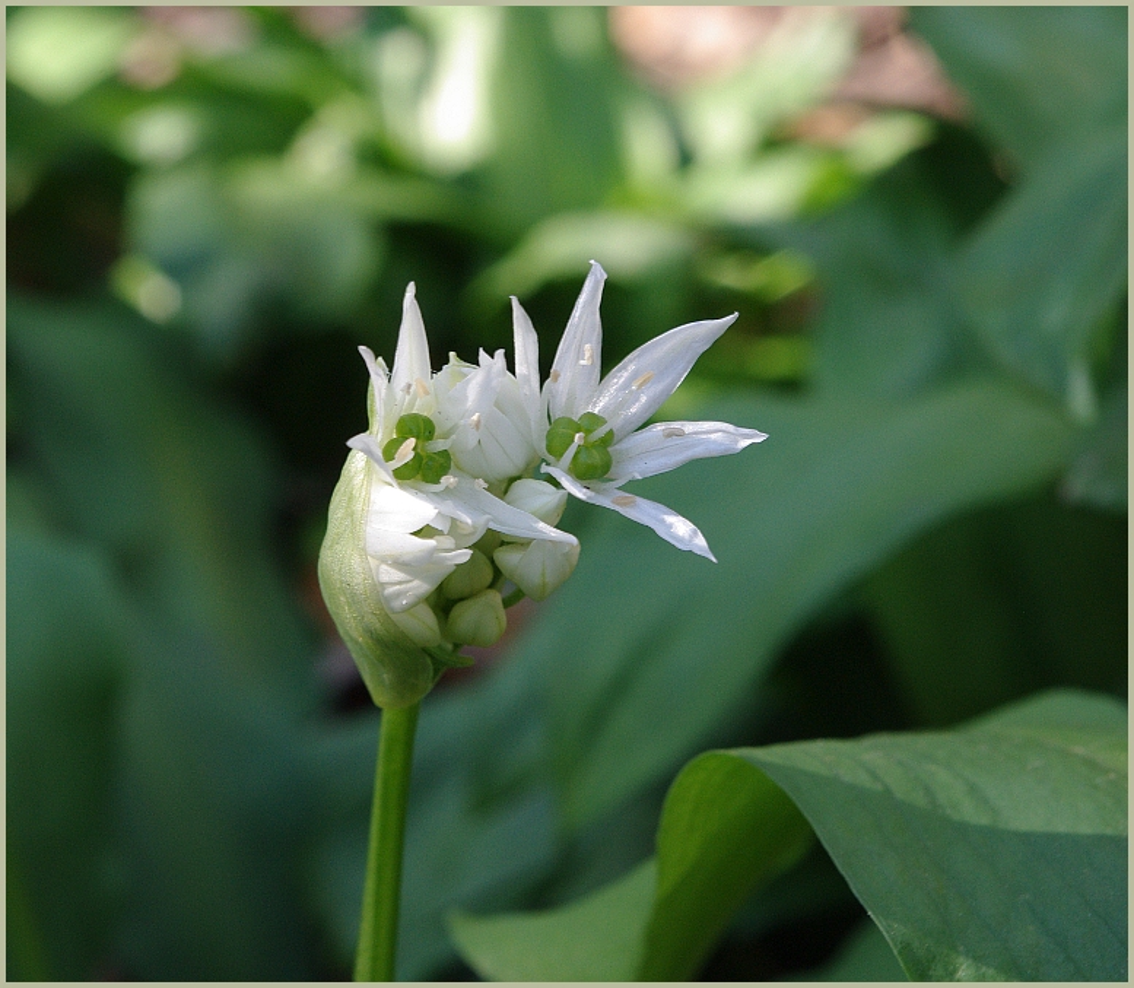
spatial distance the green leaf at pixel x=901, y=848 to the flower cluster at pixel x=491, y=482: 43 millimetres
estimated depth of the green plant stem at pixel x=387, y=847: 134 millimetres
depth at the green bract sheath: 123 millimetres
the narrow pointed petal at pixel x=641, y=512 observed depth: 120 millimetres
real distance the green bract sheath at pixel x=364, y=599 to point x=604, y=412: 22 millimetres
